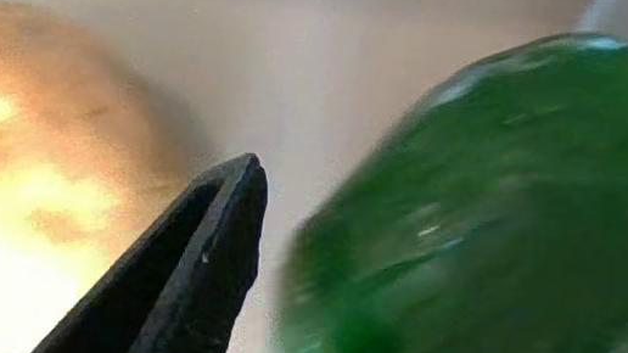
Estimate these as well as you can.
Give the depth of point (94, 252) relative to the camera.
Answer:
Maybe 158 millimeters.
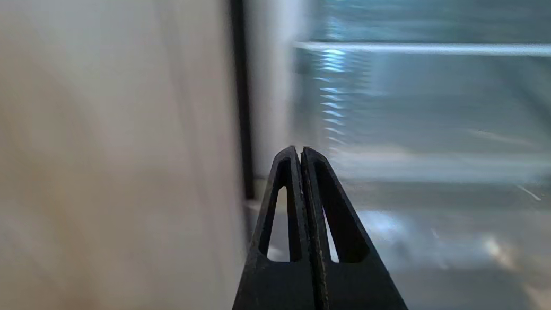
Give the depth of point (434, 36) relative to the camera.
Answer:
Maybe 481 millimeters.
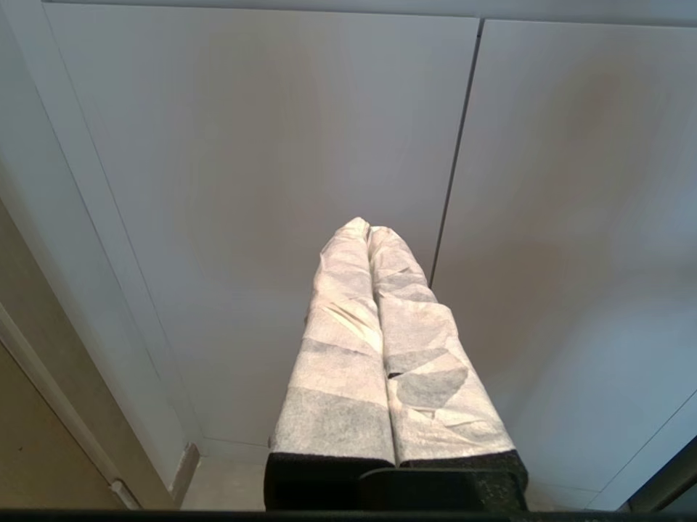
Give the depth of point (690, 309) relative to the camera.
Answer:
Maybe 688 millimeters.
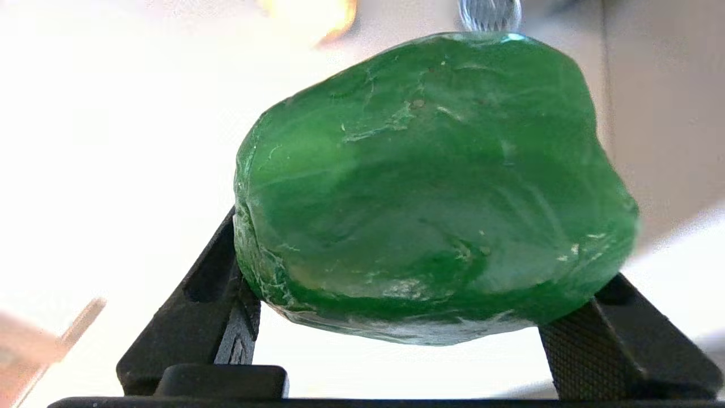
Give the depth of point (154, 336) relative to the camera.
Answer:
Maybe 68 millimeters.
